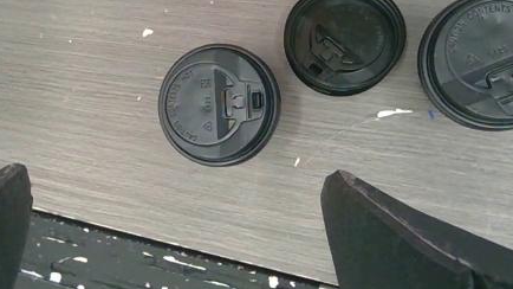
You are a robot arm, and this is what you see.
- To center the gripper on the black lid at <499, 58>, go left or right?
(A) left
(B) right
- (B) right
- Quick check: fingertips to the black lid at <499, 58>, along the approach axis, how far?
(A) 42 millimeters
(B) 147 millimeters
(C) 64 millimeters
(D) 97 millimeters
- (B) 147 millimeters
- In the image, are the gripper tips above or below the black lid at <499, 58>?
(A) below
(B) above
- (A) below
